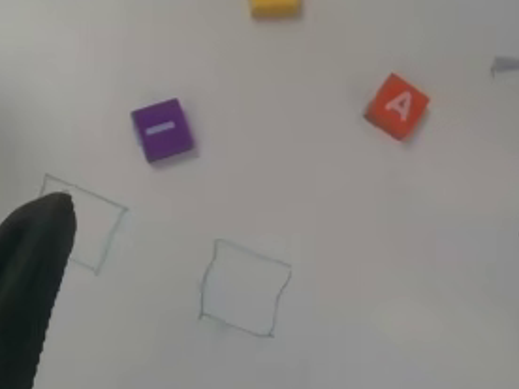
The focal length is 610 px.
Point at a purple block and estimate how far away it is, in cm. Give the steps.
Location: (162, 124)
Endpoints: (154, 104), (171, 154)
Span in pixels = √((171 - 154)² + (154 - 104)²) = 53 px
Physical span ≈ 3.2 cm
Distance = focal length · physical span / span in pixels = 610 · 3.2 / 53 = 36.8 cm
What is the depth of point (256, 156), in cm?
38.7
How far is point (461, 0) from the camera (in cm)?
41.2
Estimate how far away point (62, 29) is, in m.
0.381
